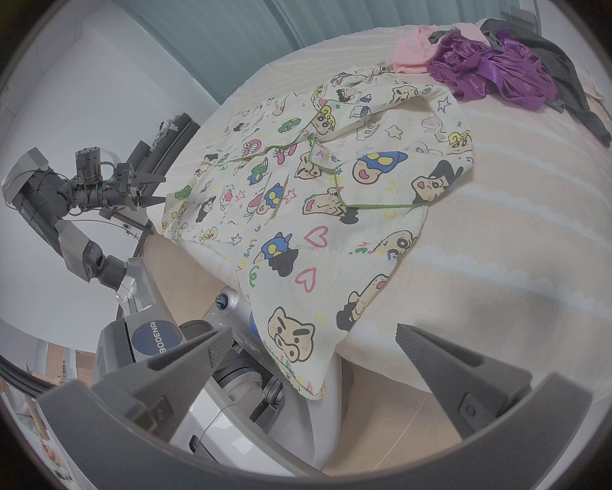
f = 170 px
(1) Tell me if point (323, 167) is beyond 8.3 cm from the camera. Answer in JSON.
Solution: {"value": true}
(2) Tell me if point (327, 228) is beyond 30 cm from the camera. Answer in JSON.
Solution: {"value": false}
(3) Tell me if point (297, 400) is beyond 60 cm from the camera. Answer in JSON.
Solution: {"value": false}
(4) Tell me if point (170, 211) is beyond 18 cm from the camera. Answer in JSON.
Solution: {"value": true}
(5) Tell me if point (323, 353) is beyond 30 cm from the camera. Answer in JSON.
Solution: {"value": false}
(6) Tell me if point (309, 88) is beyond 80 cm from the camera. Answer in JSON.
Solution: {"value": false}
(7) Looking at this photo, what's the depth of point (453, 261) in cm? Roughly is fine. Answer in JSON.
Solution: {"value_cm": 11}
